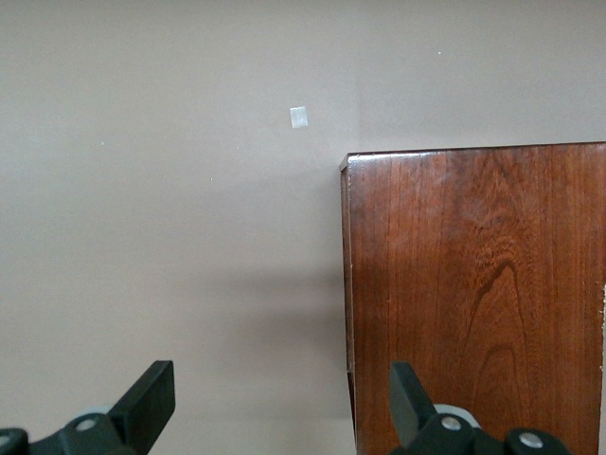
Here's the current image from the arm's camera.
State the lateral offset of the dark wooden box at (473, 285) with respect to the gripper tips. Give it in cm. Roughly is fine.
Right by 18 centimeters
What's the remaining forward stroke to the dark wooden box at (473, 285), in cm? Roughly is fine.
21 centimeters
